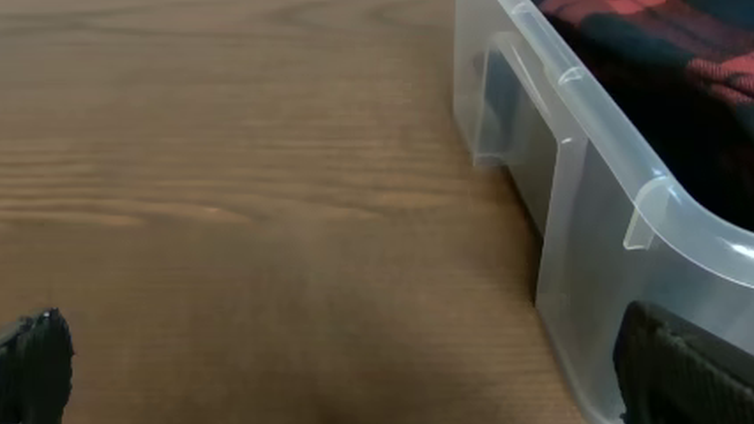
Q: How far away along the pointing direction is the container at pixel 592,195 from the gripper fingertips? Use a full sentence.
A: The approach depth from the fingertips to the container at pixel 592,195 is about 10.4cm.
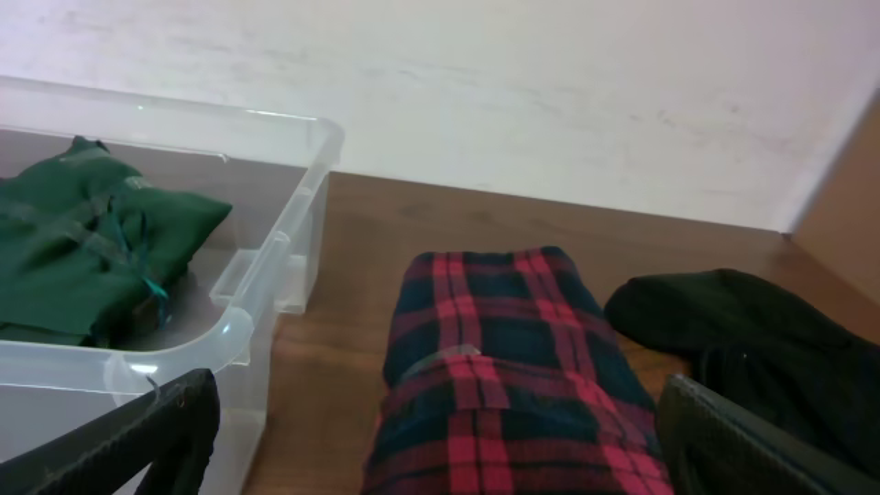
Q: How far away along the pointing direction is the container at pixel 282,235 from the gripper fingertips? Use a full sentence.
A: The approach depth from the fingertips to the container at pixel 282,235 is about 10.9cm.
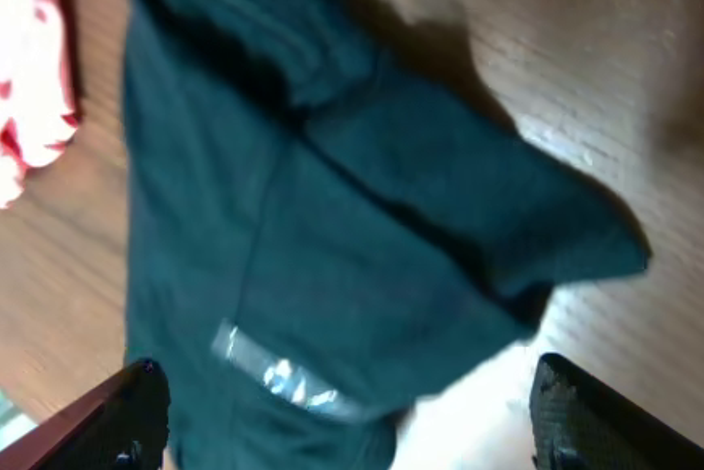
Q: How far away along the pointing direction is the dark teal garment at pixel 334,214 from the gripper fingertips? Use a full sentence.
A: The approach depth from the fingertips to the dark teal garment at pixel 334,214 is about 5.2cm.
